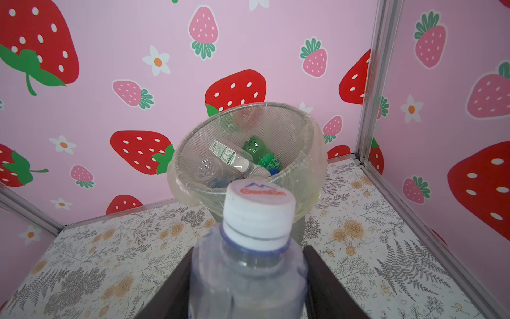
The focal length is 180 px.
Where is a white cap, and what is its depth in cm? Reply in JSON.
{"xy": [259, 209], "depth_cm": 7.5}
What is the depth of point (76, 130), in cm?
51.8
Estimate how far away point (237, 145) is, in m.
0.473
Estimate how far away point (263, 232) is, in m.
0.076
